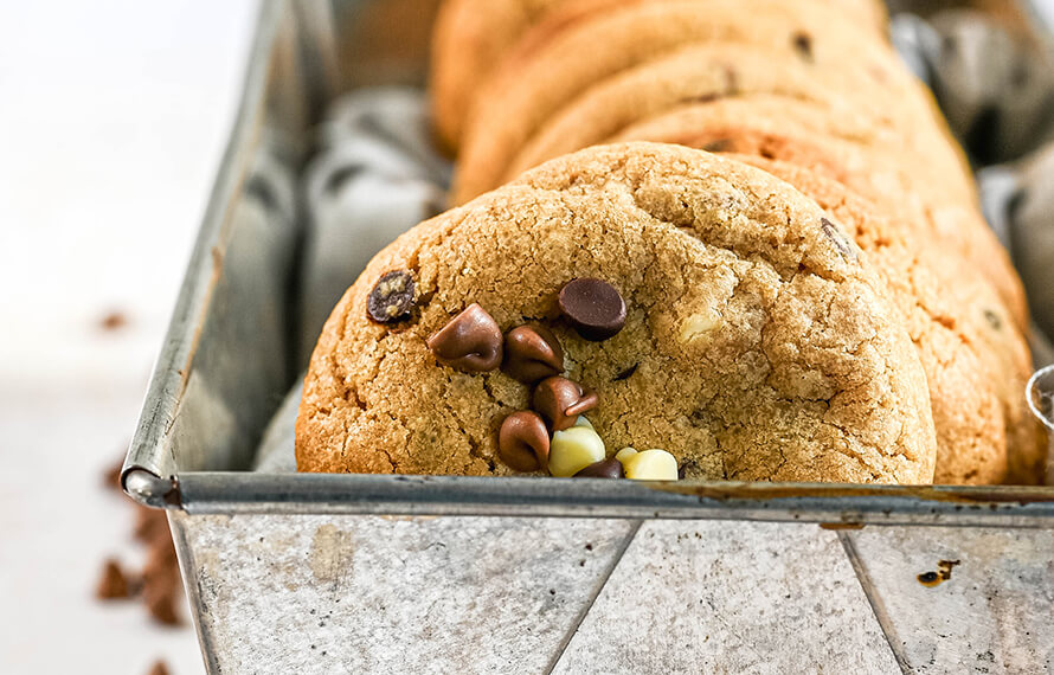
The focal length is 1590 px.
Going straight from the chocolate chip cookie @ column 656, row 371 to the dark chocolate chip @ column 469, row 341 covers 26 mm.
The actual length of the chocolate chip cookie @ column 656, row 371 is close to 76 mm.
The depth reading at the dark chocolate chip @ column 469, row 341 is 202 mm.
